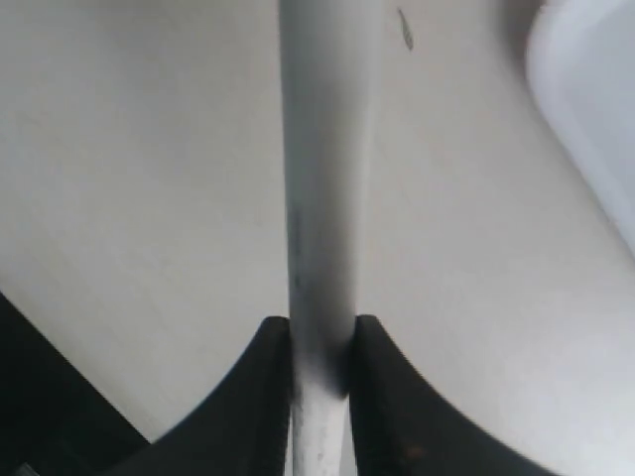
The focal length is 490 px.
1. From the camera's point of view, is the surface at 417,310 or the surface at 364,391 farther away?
The surface at 417,310.
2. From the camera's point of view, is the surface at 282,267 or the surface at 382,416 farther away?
The surface at 282,267.
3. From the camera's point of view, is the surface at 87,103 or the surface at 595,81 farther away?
The surface at 87,103.
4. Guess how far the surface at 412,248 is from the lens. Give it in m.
0.190 metres.
